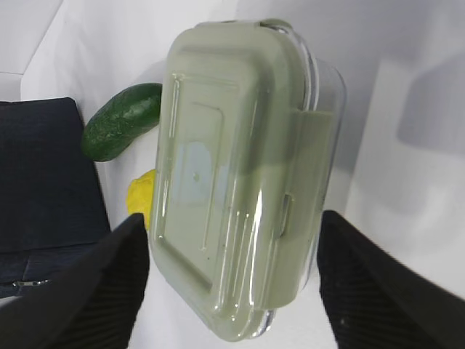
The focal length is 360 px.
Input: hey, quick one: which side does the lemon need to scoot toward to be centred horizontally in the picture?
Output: right
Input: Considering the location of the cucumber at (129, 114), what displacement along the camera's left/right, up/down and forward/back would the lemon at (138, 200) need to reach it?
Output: left by 1.6 centimetres, up by 6.7 centimetres, forward by 3.3 centimetres
